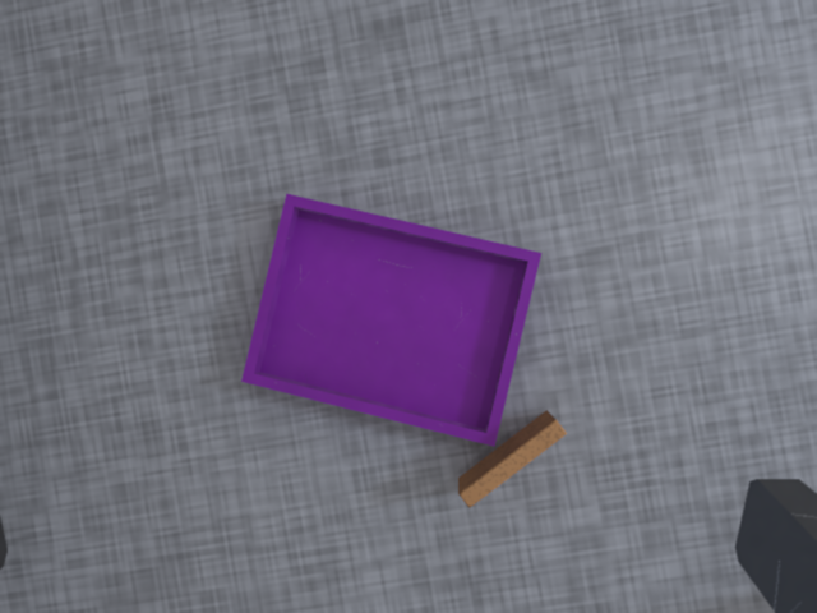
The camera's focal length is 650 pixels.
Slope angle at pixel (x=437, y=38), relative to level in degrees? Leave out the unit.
0

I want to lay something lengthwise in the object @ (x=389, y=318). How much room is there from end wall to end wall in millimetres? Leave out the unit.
155

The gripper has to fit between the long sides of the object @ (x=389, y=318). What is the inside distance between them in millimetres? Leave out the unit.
112

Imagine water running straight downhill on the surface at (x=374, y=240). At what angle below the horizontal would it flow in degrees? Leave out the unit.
0

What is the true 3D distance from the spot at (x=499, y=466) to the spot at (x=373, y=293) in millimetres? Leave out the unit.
137

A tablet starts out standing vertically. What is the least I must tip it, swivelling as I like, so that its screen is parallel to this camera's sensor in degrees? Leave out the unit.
86

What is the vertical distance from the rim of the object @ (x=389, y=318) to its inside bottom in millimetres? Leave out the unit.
14

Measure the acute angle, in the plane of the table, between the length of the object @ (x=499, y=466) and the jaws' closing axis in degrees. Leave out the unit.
39

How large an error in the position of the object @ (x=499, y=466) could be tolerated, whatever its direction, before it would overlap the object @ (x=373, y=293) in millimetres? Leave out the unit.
6

